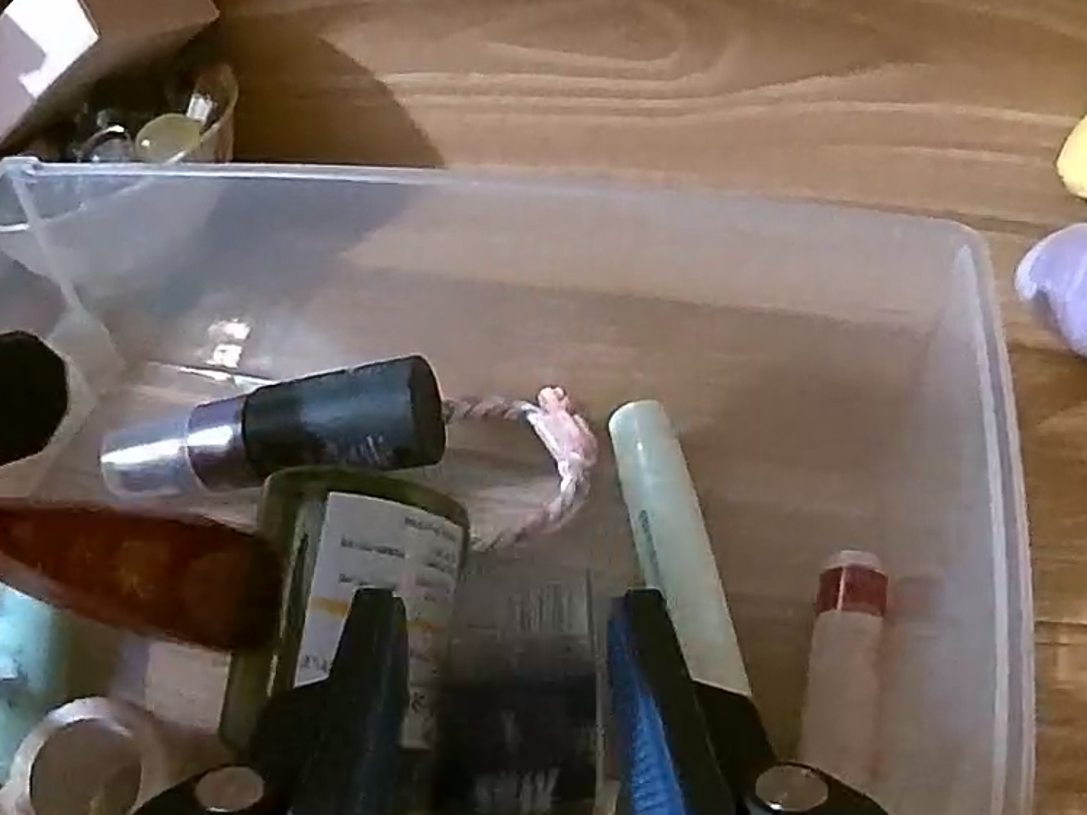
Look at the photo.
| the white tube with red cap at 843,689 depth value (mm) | 159 |
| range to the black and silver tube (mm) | 201 |
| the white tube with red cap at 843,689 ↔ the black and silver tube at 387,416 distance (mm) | 114 |
